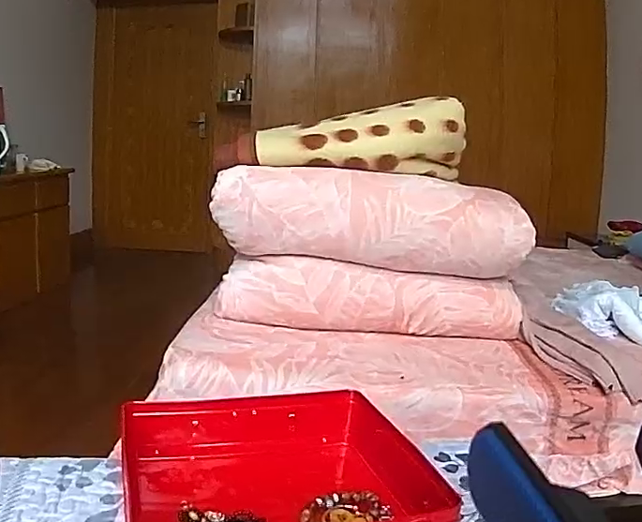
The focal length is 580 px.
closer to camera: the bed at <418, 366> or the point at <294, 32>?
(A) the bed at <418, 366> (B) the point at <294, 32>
(A)
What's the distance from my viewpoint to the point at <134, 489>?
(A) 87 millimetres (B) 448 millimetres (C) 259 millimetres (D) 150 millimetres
(B)
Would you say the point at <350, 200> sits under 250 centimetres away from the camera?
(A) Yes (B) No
(A)
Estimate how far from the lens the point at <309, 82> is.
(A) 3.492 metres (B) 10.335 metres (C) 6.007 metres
(A)
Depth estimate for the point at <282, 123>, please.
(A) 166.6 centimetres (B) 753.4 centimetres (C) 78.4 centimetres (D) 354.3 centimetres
(D)
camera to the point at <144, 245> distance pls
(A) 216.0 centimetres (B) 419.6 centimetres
(B)
